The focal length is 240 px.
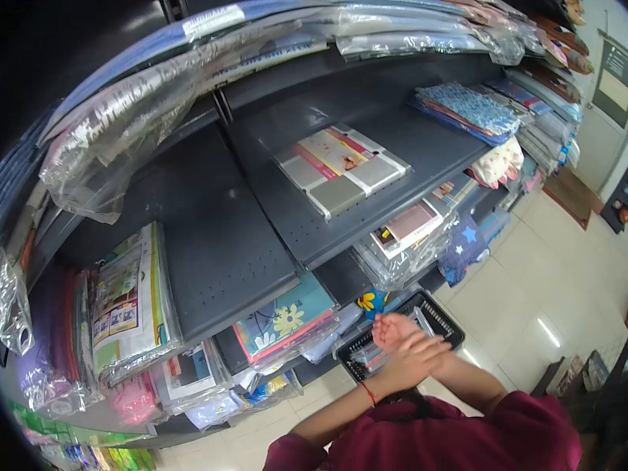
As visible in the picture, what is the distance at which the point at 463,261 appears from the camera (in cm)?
92.3

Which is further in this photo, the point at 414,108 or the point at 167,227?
the point at 414,108

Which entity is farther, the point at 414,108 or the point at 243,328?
the point at 414,108

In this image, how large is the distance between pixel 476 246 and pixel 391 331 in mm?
806

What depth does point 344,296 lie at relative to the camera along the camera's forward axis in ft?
2.355

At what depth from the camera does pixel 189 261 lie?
1.739ft

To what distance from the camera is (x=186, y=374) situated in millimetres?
591

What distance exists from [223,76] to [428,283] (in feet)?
4.842

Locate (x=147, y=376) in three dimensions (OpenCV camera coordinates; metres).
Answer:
(-0.580, 0.480, 0.566)

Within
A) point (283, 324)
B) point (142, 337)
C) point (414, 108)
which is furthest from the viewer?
point (414, 108)

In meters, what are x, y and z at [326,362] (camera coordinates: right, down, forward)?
(0.058, 0.669, 1.142)

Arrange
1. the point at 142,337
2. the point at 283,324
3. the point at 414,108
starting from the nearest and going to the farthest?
1. the point at 142,337
2. the point at 283,324
3. the point at 414,108

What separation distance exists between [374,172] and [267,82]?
35.6cm

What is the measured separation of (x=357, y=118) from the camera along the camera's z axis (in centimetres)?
83.7

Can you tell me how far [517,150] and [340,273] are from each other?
1.038 meters

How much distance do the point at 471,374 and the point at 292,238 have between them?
16.99 inches

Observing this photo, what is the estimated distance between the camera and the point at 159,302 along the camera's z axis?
0.397 metres

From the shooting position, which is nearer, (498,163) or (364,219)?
(364,219)

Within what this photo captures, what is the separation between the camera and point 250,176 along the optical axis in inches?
24.50

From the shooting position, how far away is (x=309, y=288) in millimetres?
663

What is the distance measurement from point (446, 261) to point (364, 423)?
33.91 inches

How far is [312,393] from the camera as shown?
43.48 inches

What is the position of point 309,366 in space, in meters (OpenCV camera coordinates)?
(-0.036, 0.704, 1.154)
